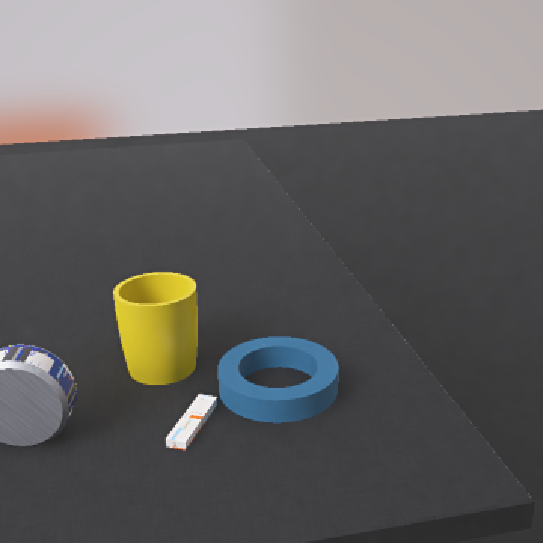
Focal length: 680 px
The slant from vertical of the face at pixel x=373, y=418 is 90 deg.
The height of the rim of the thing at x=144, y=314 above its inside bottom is 82 millimeters.
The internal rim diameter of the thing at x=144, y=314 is 70 millimeters.
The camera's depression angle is 23 deg.
